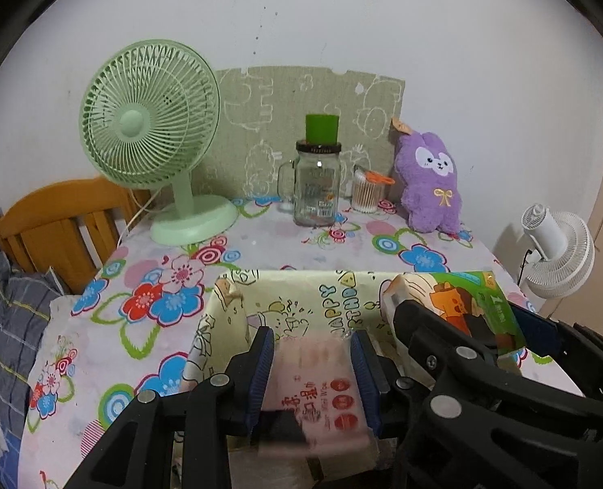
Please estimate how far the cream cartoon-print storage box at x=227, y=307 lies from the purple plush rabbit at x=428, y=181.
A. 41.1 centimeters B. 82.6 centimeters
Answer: A
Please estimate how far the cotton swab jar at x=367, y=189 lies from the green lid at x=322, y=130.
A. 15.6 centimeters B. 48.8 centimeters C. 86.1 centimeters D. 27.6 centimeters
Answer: A
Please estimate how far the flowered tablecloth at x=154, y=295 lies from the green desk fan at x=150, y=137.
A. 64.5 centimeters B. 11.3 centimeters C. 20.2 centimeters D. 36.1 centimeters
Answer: C
